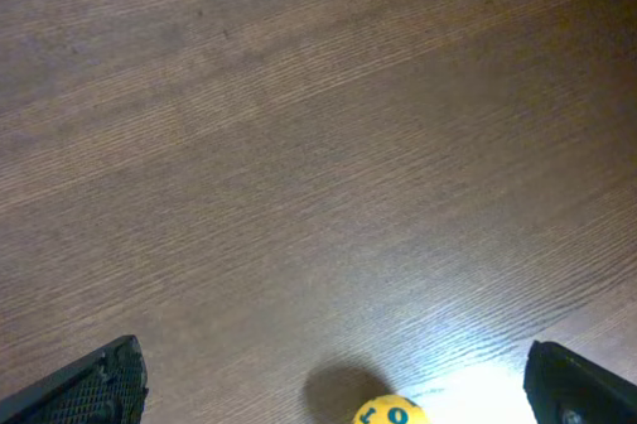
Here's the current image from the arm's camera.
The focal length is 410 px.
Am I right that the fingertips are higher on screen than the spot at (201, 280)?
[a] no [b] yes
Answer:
a
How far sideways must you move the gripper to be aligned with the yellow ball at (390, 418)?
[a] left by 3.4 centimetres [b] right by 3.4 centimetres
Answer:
b
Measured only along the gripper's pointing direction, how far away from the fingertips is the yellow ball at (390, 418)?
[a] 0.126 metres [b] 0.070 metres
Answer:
a
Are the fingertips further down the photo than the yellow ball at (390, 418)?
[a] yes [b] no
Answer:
b
